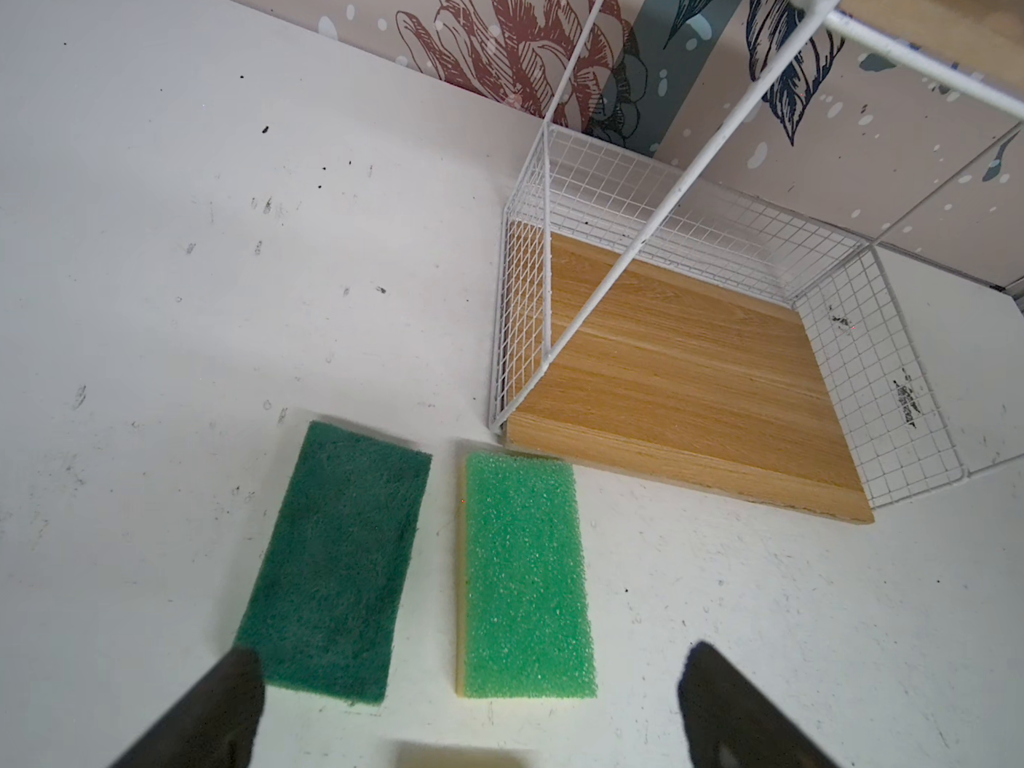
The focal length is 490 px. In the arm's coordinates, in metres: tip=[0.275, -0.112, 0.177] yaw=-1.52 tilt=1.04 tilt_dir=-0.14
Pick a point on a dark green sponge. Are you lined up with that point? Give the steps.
Dark green sponge: at (322, 603)
Going straight down, the gripper lands at: (361, 688)
Gap right in the image: about -0.020 m
Gap up in the image: about 0.031 m
Image right, in the arm's axes = (cos(yaw), sin(yaw)) = (cos(-1.52), sin(-1.52)) = (0.051, -0.999)
Image up, in the arm's axes = (-sin(yaw), cos(yaw)) = (0.999, 0.051)
Move = gap right * image right + gap up * image up = -0.020 * (0.051, -0.999) + 0.031 * (0.999, 0.051) = (0.030, 0.022) m
Goal = tip + move = (0.275, -0.112) + (0.030, 0.022) = (0.305, -0.090) m
Distance to move = sqrt(0.030^2 + 0.022^2) = 0.037 m
Lined up (within 0.02 m)? 0.037 >= 0.02, so no
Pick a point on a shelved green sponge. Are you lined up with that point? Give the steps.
Shelved green sponge: at (526, 630)
Going straight down, the gripper lands at: (361, 688)
Gap right in the image: about 0.080 m
Gap up in the image: about 0.022 m
Image right, in the arm's axes = (cos(yaw), sin(yaw)) = (cos(-1.52), sin(-1.52)) = (0.051, -0.999)
Image up, in the arm's axes = (-sin(yaw), cos(yaw)) = (0.999, 0.051)
Move = gap right * image right + gap up * image up = 0.080 * (0.051, -0.999) + 0.022 * (0.999, 0.051) = (0.026, -0.079) m
Goal = tip + move = (0.275, -0.112) + (0.026, -0.079) = (0.301, -0.191) m
Distance to move = sqrt(0.026^2 + (-0.079)^2) = 0.083 m
Lined up (within 0.02 m)? 0.083 >= 0.02, so no
